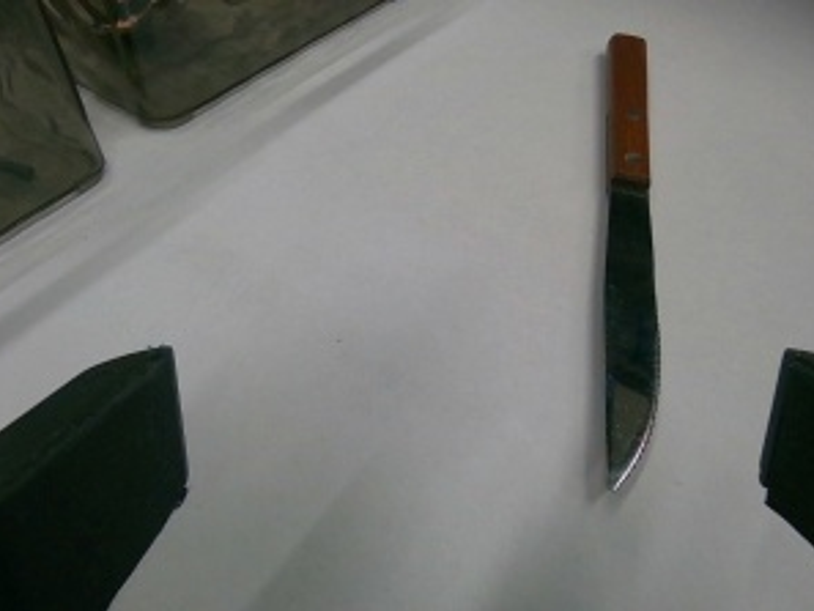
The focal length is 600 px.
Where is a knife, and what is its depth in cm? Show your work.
Position in the image: (631, 275)
Edges: (607, 261), (653, 261)
Span in pixels = 653 - 607 = 46 px
Real span ≈ 1.4 cm
Depth = focal length * real span / span in pixels = 600 * 1.4 / 46 = 18.3 cm
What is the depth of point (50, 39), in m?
0.152
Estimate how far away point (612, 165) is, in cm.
19.6
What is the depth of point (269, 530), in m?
0.122
